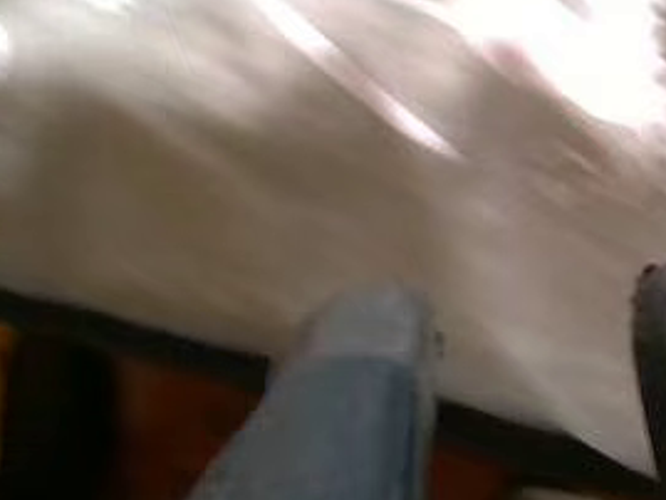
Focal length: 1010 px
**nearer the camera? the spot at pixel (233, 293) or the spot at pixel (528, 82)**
the spot at pixel (528, 82)

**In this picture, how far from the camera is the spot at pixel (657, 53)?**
8.2 inches

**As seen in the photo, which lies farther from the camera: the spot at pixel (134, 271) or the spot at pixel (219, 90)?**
the spot at pixel (134, 271)

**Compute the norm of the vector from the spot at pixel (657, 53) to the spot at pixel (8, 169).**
6.1 inches

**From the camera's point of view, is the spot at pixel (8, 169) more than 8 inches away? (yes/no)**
yes

